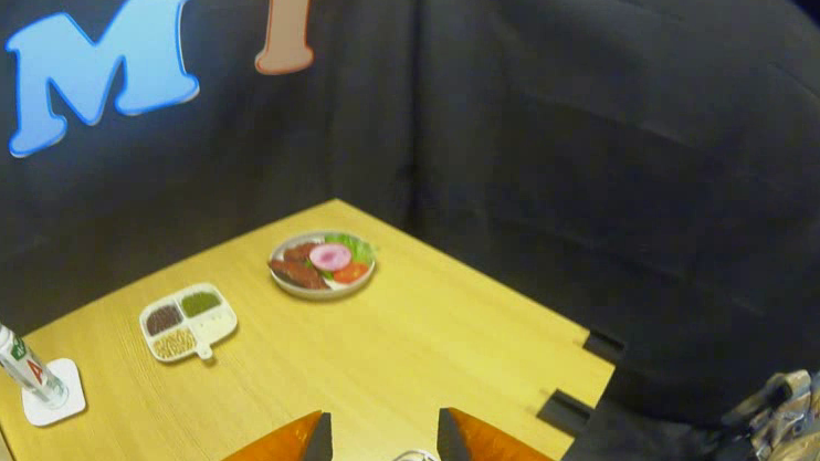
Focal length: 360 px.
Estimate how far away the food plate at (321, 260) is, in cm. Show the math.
Physical size ≈ 20.8 cm
Edge pixels: (270, 269), (376, 261)
Apparent size = √((376 − 270)² + (269 − 261)²) = 106 px
Distance from the camera = focal length × physical size / apparent size = 360 × 20.8 / 106 = 70.6 cm
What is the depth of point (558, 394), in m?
0.43
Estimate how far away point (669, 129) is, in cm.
52.4
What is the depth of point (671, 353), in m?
0.81
